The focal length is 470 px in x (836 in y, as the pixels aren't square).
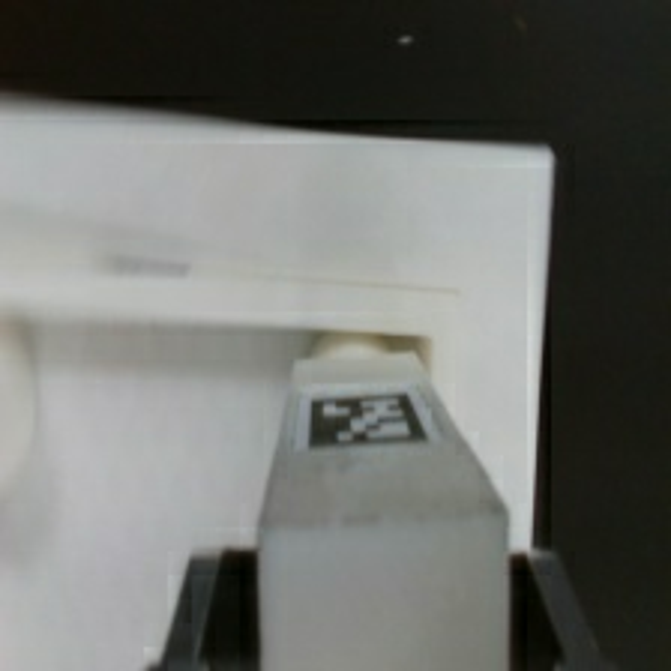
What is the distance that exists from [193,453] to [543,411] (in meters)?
0.111

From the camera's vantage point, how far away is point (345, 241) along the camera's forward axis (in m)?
0.118

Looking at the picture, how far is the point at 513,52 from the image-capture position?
13.7 centimetres

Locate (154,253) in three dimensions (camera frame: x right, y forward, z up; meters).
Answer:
(-0.048, 0.121, 0.011)

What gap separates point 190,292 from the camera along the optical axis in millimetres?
122

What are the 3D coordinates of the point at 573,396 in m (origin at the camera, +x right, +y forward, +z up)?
(0.072, 0.146, -0.012)

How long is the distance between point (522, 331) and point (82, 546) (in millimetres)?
144

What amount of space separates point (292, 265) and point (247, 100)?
0.134ft

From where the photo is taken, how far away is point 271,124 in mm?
143

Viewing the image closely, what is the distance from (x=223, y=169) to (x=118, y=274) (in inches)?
1.26

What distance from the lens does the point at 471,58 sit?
0.453ft

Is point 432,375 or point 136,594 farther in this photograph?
point 136,594

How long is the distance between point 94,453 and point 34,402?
2.0cm

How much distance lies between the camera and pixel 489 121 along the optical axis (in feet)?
0.457

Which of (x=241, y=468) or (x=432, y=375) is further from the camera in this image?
(x=241, y=468)

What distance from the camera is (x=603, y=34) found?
5.33 inches

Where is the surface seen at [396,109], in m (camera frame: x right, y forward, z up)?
(0.017, 0.141, 0.037)

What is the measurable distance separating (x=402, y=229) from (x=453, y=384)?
26 mm

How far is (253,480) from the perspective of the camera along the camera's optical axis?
0.504 feet

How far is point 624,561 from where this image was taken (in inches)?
5.90
